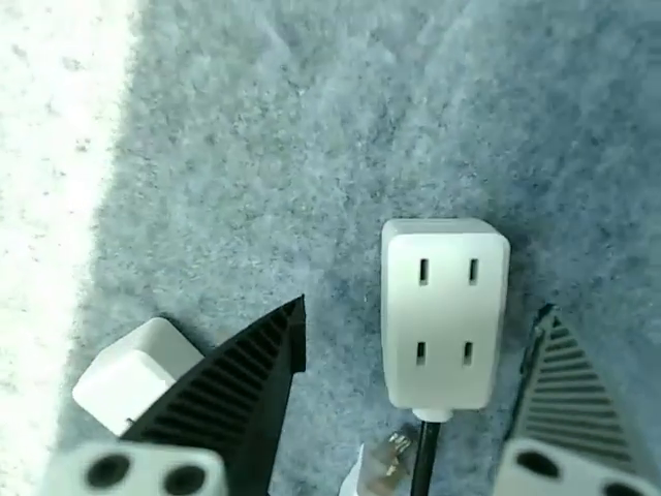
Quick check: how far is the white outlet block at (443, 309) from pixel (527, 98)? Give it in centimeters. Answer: 5.6
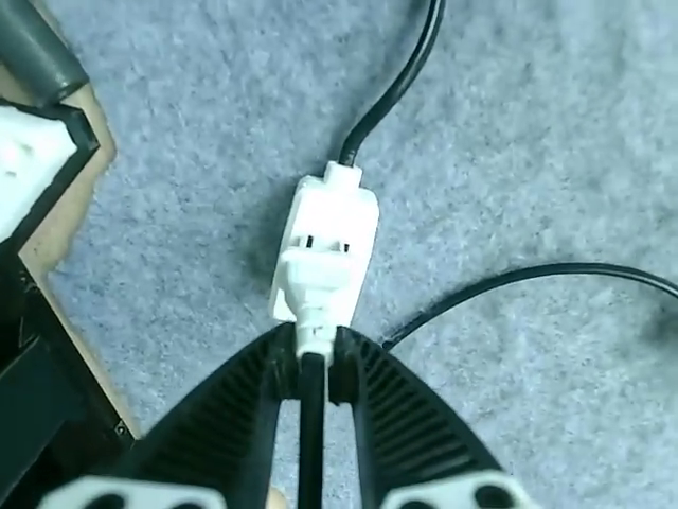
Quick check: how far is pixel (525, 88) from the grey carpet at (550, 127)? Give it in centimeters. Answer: 1.6
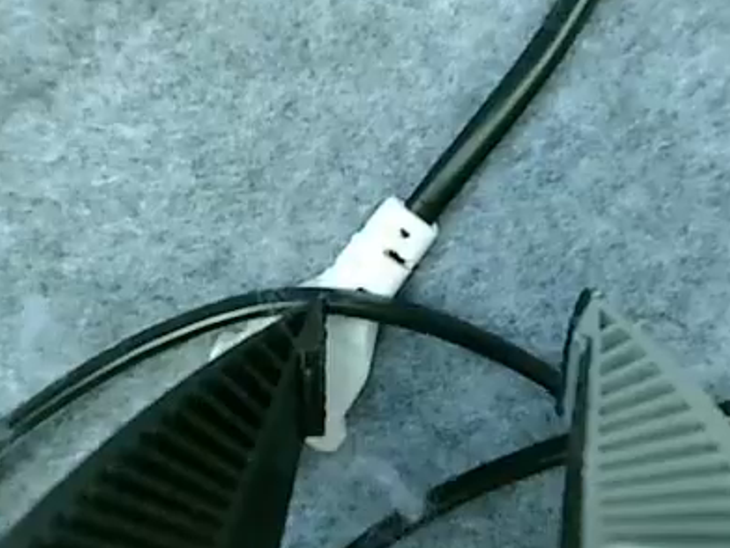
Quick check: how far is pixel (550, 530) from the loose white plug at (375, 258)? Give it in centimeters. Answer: 7.3
